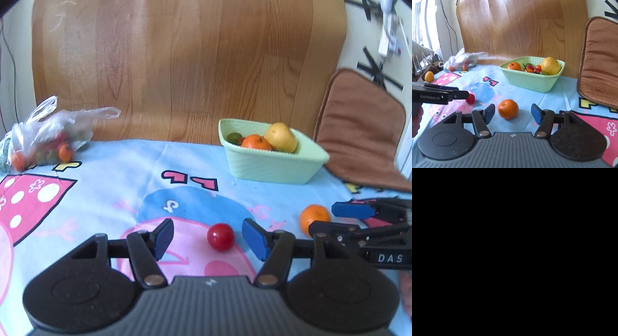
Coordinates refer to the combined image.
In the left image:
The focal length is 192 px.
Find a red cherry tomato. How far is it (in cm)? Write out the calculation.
Location: (220, 236)
Edge pixels: (206, 237), (235, 237)
Size in the image = 235 − 206 = 29 px
Physical size ≈ 2.5 cm
Distance from the camera = focal length × physical size ÷ size in the image = 192 × 2.5 ÷ 29 = 16.6 cm
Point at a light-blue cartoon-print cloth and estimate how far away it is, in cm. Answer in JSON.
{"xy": [107, 168], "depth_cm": 26.5}
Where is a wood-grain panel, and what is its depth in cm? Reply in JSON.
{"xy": [180, 64], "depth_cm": 32.4}
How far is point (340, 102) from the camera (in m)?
0.35
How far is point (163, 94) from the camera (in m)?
0.36
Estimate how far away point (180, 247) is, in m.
0.17
